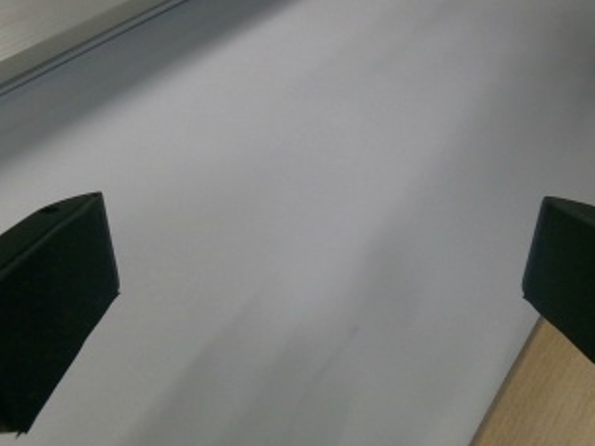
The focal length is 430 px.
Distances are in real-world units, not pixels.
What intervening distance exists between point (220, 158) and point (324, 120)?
0.172 ft

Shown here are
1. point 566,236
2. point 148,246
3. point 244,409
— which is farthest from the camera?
point 148,246

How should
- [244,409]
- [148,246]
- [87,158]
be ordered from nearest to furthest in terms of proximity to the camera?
[244,409]
[148,246]
[87,158]

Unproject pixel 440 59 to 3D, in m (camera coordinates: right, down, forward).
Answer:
(0.078, -0.089, 0.232)

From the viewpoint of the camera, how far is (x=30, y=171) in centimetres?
17.2

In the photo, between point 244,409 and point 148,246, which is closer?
point 244,409

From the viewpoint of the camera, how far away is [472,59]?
0.234 meters

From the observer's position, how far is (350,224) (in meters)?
0.164

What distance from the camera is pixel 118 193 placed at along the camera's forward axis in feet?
0.552

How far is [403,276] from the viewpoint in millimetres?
152

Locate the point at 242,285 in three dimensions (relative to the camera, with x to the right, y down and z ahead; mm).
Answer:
(-19, 22, 147)

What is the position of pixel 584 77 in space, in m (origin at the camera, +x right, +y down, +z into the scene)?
(0.154, -0.078, 0.230)

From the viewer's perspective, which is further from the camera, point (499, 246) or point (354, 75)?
point (354, 75)

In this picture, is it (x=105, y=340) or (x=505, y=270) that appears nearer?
(x=105, y=340)

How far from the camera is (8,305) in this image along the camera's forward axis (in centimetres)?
6.3

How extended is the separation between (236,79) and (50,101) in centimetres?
8.9

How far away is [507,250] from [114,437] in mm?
146

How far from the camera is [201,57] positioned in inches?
8.77

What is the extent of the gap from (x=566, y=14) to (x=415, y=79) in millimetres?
131

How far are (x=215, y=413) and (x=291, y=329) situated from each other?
34mm

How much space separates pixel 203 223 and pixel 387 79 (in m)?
0.125

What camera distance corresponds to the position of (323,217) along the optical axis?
0.166m

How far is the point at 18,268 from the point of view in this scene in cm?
6.5
